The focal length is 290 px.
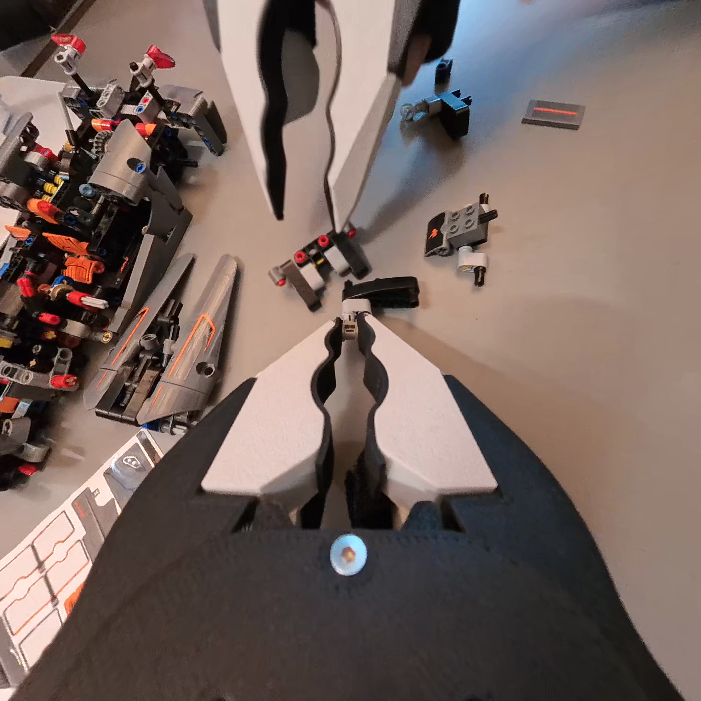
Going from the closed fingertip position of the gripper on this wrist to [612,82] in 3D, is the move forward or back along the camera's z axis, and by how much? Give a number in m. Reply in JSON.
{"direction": "forward", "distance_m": 0.031}

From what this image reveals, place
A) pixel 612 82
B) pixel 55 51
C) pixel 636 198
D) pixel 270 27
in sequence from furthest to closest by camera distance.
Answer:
1. pixel 55 51
2. pixel 612 82
3. pixel 636 198
4. pixel 270 27

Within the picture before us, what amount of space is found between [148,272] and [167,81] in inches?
7.89

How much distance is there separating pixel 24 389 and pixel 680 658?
315 mm

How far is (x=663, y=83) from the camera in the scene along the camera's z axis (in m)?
0.18

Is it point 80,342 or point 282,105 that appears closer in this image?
point 282,105

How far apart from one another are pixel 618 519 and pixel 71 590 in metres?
0.26

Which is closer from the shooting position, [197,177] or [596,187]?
[596,187]

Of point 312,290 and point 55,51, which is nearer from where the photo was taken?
point 312,290

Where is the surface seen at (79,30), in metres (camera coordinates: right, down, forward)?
(-0.281, -0.331, 0.305)

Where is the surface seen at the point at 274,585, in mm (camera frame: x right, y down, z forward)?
(-12, 36, 46)

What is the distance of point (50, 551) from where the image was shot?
154 millimetres

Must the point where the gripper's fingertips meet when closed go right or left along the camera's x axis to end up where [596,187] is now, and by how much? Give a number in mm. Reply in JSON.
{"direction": "right", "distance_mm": 138}

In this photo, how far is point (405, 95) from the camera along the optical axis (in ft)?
0.69

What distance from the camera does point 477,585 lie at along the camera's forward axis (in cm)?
4.6

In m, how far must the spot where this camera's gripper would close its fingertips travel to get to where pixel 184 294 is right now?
0.12

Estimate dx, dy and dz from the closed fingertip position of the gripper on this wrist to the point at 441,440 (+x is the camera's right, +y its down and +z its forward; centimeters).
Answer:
(2.3, 3.8, -7.8)

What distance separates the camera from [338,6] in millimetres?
101

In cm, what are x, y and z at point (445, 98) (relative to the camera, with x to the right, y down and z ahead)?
(6.0, -15.9, 18.6)

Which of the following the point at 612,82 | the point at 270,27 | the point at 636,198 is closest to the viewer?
the point at 270,27

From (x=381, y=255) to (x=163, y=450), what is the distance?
166mm

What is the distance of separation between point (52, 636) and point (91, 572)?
6.64 inches

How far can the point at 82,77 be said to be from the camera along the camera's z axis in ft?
0.92

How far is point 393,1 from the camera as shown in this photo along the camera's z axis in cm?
9.6

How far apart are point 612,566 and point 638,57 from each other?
289mm

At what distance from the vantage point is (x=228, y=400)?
0.282 feet

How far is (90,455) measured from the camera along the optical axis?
167mm
